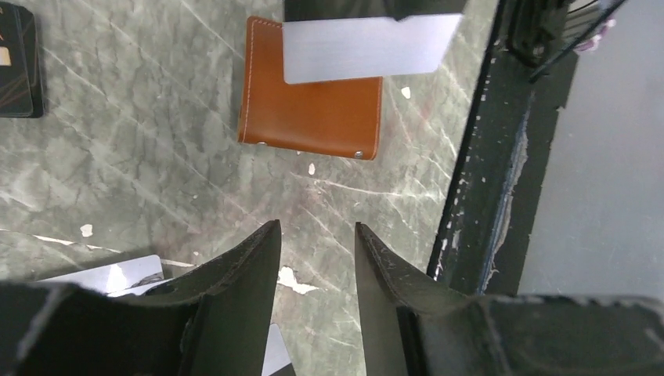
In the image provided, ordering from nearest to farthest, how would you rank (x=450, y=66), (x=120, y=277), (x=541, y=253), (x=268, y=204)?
1. (x=120, y=277)
2. (x=268, y=204)
3. (x=450, y=66)
4. (x=541, y=253)

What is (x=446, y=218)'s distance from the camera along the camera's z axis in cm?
31.2

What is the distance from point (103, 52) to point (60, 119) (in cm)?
4.4

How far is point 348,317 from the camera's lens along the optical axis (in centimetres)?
27.0

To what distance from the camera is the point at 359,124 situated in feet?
0.819

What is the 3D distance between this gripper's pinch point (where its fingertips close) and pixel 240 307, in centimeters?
7.0

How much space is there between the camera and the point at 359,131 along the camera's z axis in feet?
0.821

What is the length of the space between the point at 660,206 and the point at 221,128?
625 mm

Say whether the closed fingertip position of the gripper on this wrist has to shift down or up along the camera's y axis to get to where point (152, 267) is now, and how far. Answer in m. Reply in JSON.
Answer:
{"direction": "down", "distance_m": 0.028}

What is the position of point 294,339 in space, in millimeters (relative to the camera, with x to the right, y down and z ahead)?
(-28, 111, 250)

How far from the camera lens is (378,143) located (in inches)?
10.20

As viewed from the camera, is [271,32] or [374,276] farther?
[271,32]

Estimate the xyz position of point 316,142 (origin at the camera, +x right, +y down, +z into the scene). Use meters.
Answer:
(-0.010, -0.033, 0.237)

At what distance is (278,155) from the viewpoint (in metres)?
0.238

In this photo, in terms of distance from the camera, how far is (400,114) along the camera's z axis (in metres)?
0.281

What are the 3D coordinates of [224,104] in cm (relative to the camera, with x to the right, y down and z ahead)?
(-6.9, -5.6, 21.9)

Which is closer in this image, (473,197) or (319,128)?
(319,128)

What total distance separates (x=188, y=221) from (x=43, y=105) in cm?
9.6

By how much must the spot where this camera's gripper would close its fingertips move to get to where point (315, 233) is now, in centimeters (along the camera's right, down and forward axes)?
(-0.5, 1.5, 10.4)

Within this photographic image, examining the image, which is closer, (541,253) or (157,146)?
(157,146)

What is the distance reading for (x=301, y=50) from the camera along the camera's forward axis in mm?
155

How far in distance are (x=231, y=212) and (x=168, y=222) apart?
0.038 meters

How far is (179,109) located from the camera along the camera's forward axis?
0.208m

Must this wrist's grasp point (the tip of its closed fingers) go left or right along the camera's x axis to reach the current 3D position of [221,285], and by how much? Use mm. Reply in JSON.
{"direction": "left", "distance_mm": 19}

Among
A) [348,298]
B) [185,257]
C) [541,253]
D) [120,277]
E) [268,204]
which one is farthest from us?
[541,253]

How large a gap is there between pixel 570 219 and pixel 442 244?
19.9 cm

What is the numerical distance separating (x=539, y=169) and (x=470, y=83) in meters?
0.128
